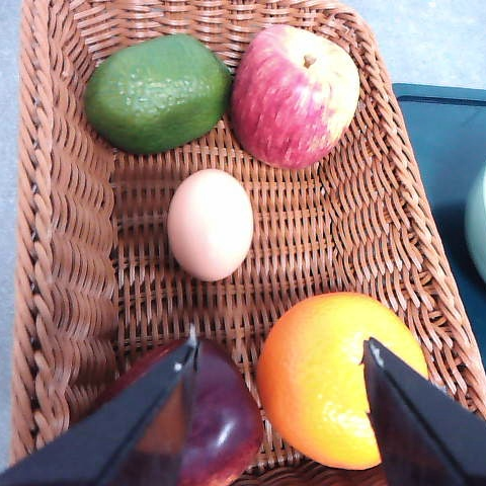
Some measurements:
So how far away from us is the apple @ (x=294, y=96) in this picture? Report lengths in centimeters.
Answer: It's 23.6 centimeters away.
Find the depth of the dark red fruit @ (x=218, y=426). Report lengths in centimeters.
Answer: The depth is 17.0 centimeters.
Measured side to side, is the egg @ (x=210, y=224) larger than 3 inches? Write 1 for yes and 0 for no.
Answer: 0
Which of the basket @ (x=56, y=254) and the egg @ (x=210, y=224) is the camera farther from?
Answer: The egg lies farther out.
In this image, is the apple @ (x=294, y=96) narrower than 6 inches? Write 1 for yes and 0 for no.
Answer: 1
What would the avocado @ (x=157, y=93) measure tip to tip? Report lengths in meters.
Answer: It's about 0.081 meters long.
